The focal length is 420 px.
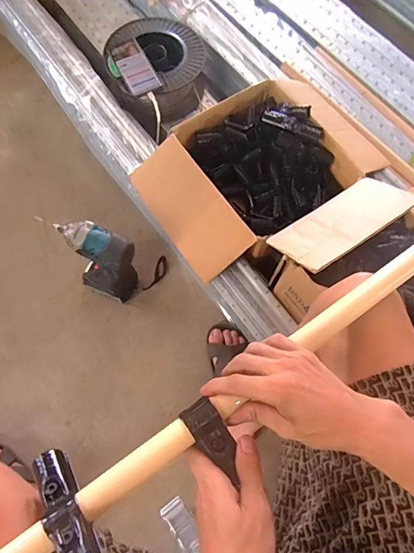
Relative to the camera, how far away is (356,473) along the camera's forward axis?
426 mm

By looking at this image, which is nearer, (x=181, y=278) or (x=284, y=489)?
(x=284, y=489)

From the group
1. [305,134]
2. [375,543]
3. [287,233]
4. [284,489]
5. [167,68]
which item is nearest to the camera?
[375,543]

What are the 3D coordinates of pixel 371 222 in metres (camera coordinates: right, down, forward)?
(0.294, -0.096, 0.751)

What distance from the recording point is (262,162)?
93.6 centimetres

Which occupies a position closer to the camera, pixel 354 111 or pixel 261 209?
pixel 261 209

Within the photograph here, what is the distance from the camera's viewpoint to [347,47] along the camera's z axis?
1.168 metres

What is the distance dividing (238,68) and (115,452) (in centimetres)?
92.4

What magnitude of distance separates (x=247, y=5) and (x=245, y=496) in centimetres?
129.0

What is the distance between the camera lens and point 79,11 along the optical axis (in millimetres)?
1187

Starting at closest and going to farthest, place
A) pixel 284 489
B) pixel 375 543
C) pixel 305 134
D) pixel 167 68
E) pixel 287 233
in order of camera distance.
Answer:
pixel 375 543 < pixel 284 489 < pixel 287 233 < pixel 305 134 < pixel 167 68

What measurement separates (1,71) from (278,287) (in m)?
1.033

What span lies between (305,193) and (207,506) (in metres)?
0.704

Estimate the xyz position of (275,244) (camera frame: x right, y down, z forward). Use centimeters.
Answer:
(12.7, -5.9, 78.5)

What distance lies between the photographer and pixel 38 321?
0.966 m

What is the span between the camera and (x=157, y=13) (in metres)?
1.123

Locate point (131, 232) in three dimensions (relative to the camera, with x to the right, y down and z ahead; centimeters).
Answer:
(-18.0, -10.5, 100.6)

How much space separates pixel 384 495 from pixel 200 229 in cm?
55.8

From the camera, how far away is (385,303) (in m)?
0.492

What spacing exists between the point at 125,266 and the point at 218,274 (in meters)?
0.226

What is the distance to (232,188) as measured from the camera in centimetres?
93.6

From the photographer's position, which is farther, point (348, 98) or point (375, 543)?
point (348, 98)

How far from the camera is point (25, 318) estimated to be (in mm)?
966
